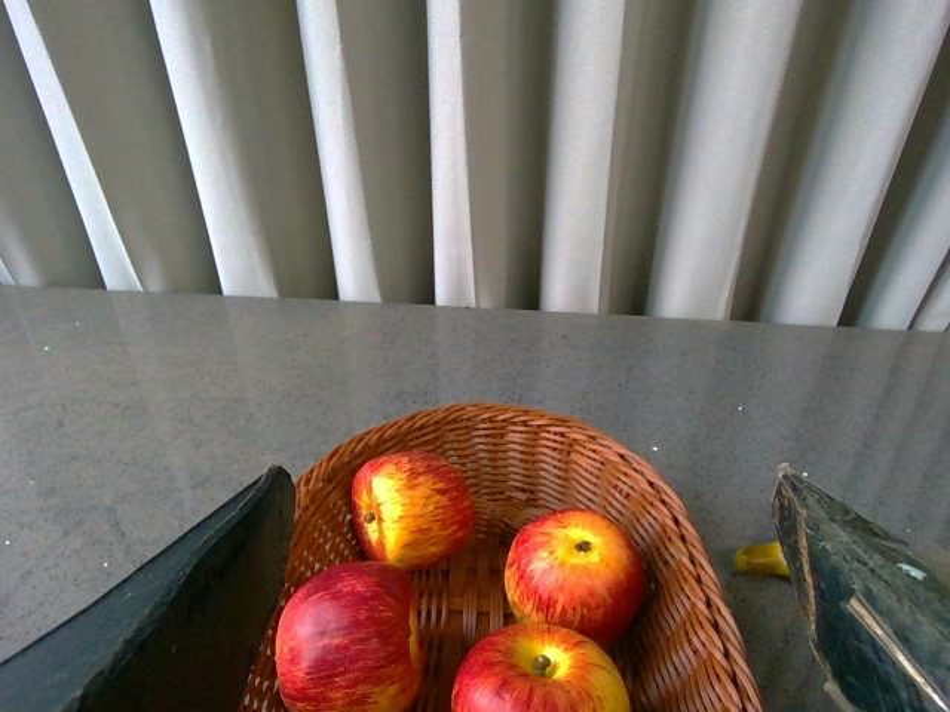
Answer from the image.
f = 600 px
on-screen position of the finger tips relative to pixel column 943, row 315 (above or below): below
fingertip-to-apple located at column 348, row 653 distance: 17.4cm
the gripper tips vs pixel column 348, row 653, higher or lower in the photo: higher
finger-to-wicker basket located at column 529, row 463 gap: 30.2cm
